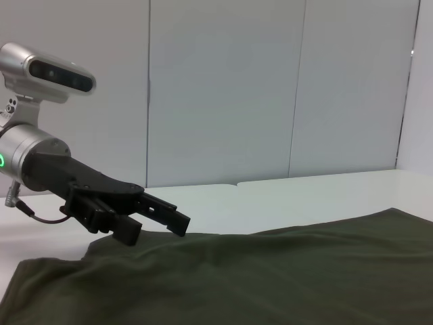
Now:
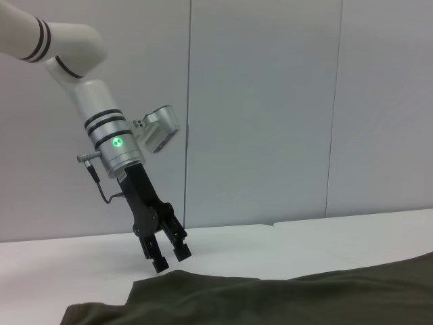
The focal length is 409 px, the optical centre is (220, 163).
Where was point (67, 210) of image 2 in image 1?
hidden
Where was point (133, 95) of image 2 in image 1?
[90, 46]
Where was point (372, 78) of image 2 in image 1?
[338, 38]
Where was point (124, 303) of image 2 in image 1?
[80, 258]
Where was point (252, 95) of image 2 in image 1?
[217, 52]
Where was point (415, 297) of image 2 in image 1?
[369, 250]
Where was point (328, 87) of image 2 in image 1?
[294, 46]
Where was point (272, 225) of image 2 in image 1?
[235, 184]
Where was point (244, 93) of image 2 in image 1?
[209, 49]
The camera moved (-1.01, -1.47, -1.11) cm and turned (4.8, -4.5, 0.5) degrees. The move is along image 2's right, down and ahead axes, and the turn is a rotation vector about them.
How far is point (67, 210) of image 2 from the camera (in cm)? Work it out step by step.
In image 1: hidden, so can't triangulate
Estimated depth ≈ 79.6 cm
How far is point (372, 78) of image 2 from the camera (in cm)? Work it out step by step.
In image 1: (338, 38)
Lens distortion: small
Without the rotation = (338, 38) rotated by (-4.8, 4.5, -0.5) degrees = (370, 71)
Shift in y = 71 - 78 = -7 px, too small to triangulate
Estimated depth ≈ 108.2 cm
